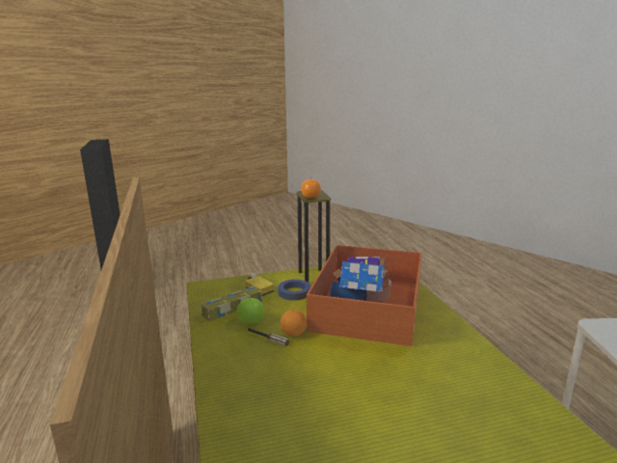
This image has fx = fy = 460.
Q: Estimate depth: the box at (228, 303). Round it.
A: 5ft
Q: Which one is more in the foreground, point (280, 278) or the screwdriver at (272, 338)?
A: the screwdriver at (272, 338)
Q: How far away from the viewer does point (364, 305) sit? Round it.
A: 4ft
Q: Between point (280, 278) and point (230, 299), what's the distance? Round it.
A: 1ft
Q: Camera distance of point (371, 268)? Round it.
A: 5ft
